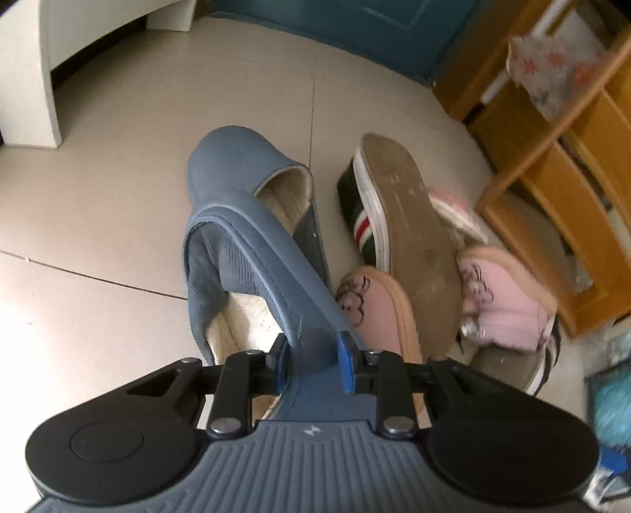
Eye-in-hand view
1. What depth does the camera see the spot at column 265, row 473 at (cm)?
5
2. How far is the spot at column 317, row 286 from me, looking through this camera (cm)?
15
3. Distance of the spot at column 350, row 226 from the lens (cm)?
36
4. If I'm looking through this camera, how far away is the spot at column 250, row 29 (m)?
0.68
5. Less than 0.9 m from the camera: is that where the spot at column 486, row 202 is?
yes
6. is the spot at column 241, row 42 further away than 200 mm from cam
yes
